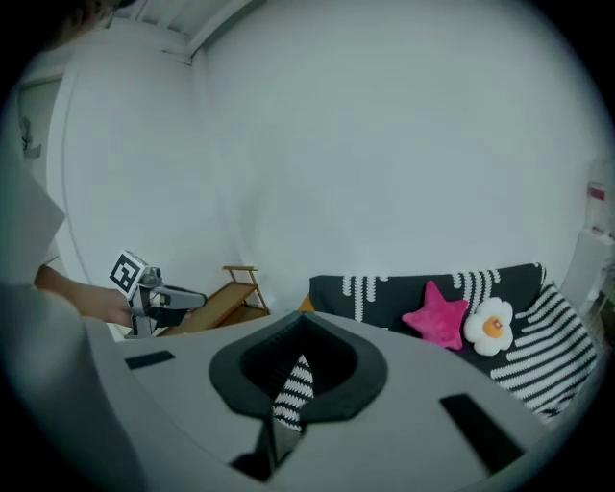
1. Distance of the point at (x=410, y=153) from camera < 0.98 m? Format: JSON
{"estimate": true}
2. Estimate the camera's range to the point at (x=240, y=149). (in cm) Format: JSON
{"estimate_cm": 78}
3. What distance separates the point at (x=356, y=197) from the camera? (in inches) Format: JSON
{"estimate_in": 25}
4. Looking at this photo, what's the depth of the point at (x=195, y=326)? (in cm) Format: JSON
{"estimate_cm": 61}
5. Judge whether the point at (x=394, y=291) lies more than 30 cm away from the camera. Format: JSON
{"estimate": true}
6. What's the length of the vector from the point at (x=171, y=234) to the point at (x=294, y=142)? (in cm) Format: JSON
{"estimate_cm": 89}
